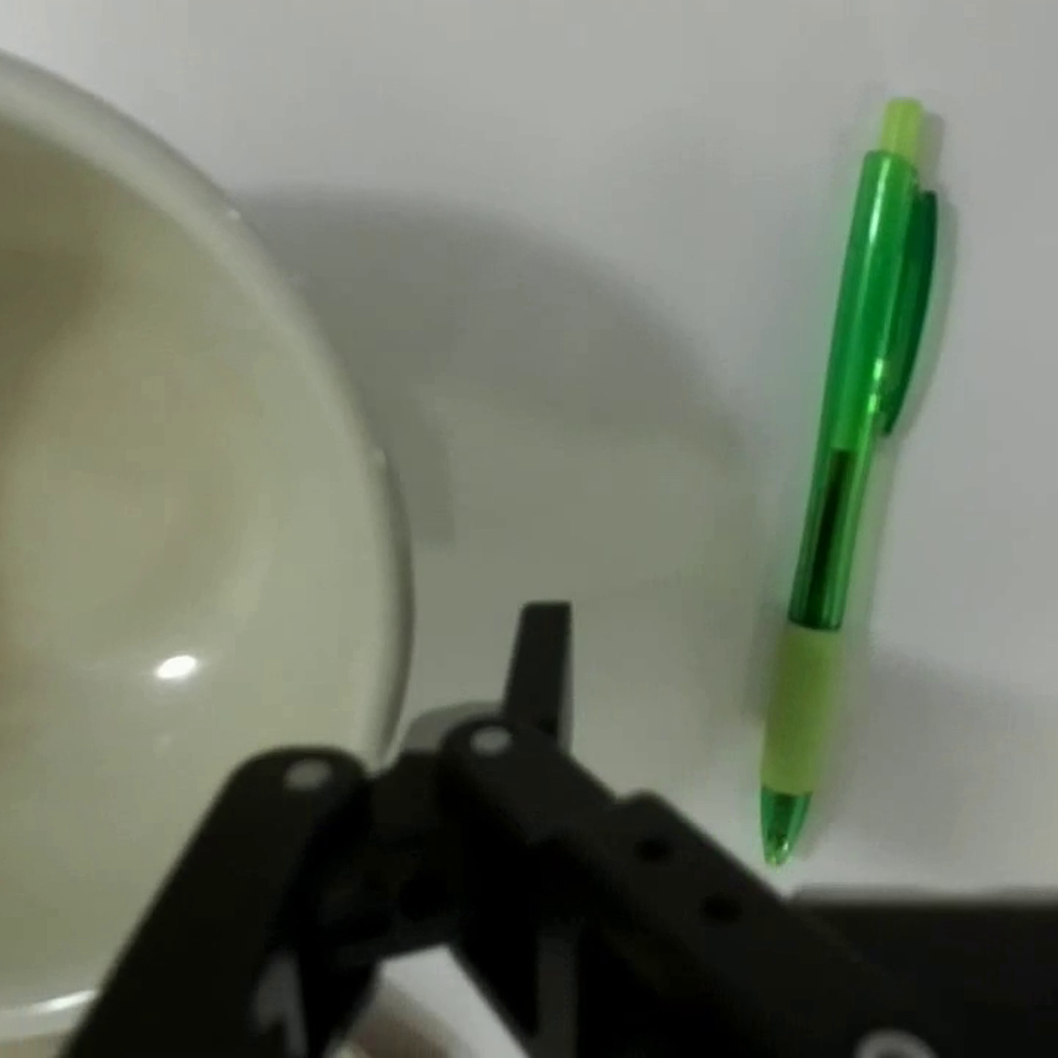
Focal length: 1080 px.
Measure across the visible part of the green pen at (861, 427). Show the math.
True span ≈ 14.2 cm
Edges: (787, 859), (917, 101)
Span in pixels = √((917 - 787)² + (859 - 101)²) = 769 px
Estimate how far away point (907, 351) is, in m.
0.188
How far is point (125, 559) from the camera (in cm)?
19.3
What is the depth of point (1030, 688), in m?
0.211
